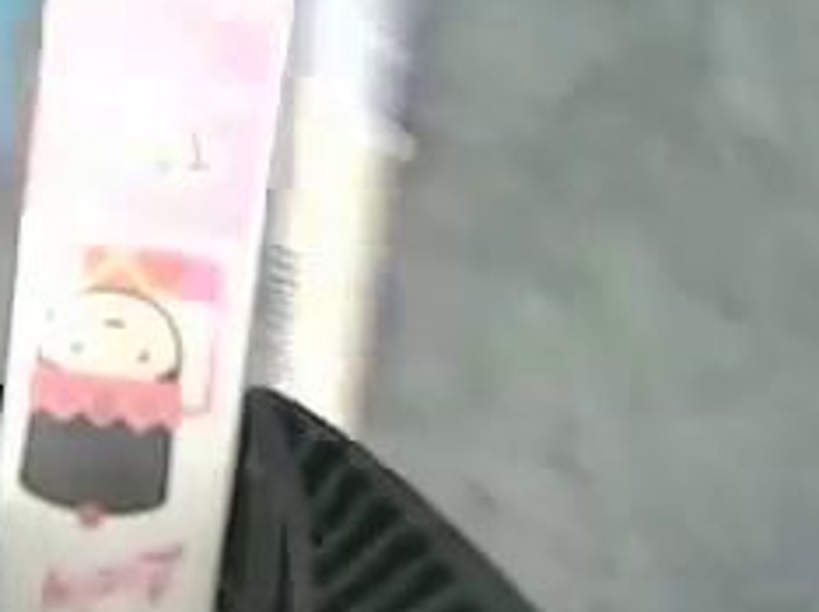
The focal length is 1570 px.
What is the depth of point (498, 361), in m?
0.24
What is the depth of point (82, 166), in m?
0.12
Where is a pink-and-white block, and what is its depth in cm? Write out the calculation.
Location: (120, 229)
Edge pixels: (10, 369), (243, 394)
Apparent span = √((243 - 10)² + (394 - 369)²) = 234 px
Real span ≈ 1.7 cm
Depth = focal length · real span / apparent span = 1570 · 1.7 / 234 = 11.4 cm
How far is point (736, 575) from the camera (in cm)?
24.9
